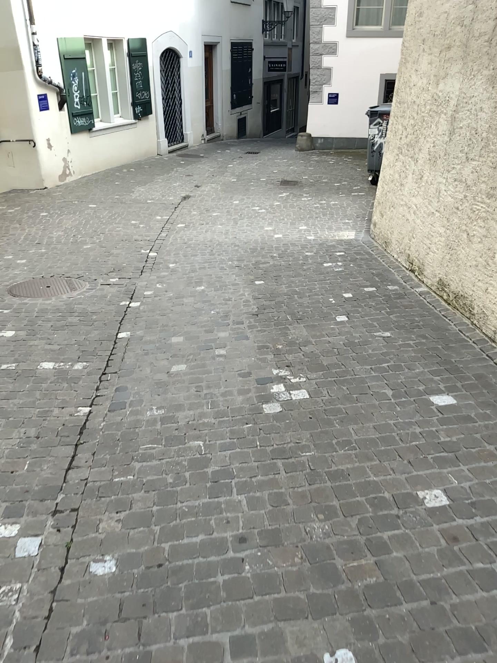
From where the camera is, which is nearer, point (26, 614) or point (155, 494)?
point (26, 614)

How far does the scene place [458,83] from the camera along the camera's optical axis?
4.09 m

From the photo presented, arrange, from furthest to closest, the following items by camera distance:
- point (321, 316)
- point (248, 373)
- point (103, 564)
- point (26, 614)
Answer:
point (321, 316)
point (248, 373)
point (103, 564)
point (26, 614)

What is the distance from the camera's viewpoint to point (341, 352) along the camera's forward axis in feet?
11.8

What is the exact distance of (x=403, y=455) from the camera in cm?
248

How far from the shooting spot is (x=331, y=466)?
2.44 metres

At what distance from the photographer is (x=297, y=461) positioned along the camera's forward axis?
2.49 meters

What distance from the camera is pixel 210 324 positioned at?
426 centimetres

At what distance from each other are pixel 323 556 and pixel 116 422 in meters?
1.41

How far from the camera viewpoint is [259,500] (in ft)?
7.37

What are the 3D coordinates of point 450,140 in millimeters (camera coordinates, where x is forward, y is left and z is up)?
(4234, -1563, 1419)

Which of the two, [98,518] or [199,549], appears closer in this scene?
[199,549]

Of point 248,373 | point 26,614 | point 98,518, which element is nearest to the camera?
point 26,614

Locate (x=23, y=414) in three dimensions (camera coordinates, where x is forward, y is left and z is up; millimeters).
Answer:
(2994, 1220, -490)

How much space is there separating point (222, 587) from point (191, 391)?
151 centimetres

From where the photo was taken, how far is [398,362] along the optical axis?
3.41 m

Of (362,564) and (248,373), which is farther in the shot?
(248,373)

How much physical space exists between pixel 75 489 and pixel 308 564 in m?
1.07

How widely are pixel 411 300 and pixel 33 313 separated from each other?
3123mm

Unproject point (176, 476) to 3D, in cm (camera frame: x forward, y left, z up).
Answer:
(243, 32, -67)

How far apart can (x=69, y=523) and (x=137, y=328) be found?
7.27 feet

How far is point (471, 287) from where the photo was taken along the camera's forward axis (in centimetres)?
385

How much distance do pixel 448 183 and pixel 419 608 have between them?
11.2ft
